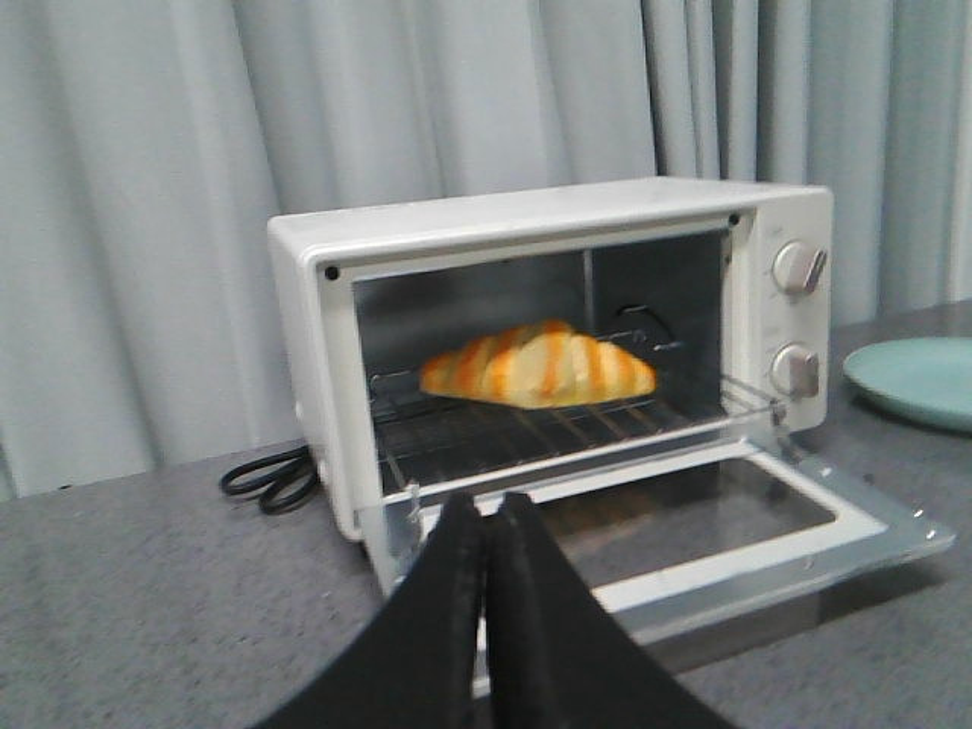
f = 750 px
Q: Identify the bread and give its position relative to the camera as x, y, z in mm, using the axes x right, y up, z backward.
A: (30, -19, -463)
